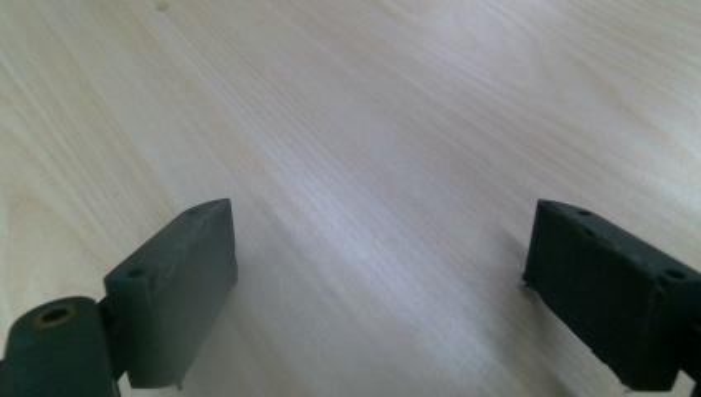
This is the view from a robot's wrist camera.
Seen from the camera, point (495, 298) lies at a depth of 3.9 in.
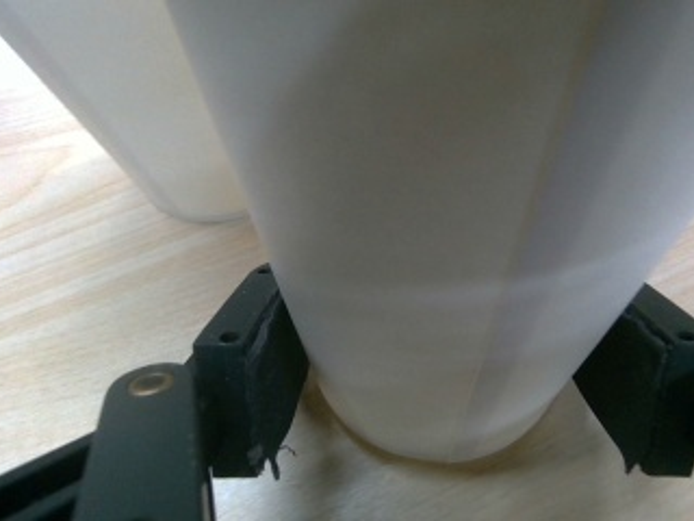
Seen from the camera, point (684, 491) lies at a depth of 3.6 in.
